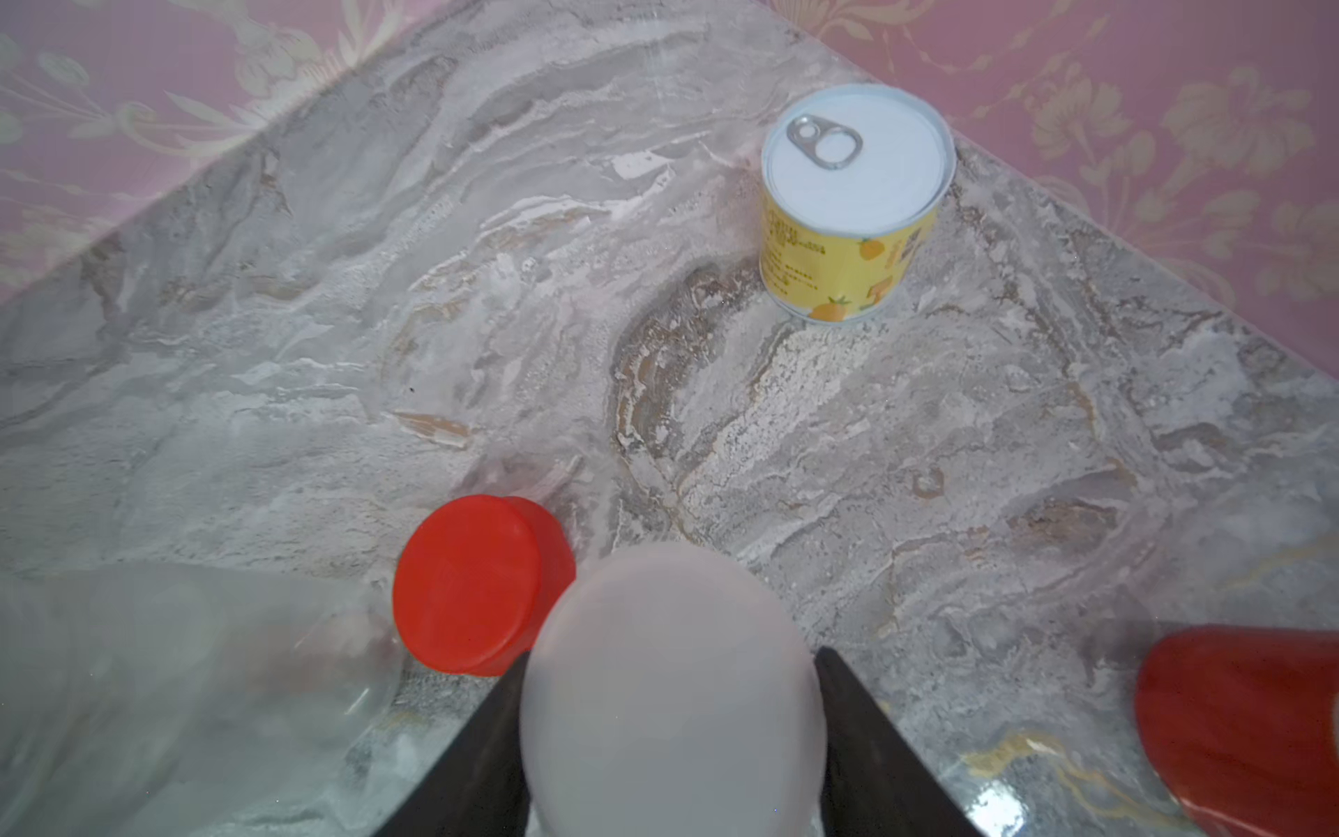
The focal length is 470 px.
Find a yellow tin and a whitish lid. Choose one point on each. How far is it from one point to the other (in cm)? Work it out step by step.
Yellow tin: pixel (858, 152), depth ≈ 19.2 cm
Whitish lid: pixel (867, 196), depth ≈ 18.5 cm
Offset across the image ≈ 2.0 cm
Depth offset = 19.2 - 18.5 = 0.7 cm
Distance = √(offset across the image² + depth offset²) = √(2.0² + 0.7²) = 2.1 cm
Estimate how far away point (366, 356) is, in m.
0.275
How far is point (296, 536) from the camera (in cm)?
24.3
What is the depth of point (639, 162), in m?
0.293
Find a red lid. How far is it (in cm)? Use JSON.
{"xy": [485, 570], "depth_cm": 19.1}
